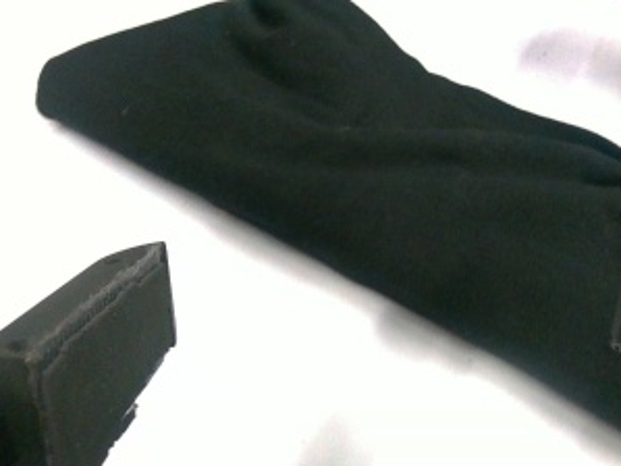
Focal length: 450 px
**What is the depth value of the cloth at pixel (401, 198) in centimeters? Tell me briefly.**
About 21.4cm from the camera.

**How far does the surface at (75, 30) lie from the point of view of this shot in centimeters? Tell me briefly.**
Its depth is about 29.0cm.

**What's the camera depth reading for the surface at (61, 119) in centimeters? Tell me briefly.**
Approximately 23.7cm.

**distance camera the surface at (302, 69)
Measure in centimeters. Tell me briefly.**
The depth is 26.6cm.

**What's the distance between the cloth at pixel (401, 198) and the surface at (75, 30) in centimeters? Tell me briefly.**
Approximately 22.9cm.

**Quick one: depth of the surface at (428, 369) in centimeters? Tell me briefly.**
It's about 17.4cm away.

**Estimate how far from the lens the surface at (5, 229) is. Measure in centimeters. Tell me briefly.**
It's 20.2cm away.

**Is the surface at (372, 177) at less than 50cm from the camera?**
yes

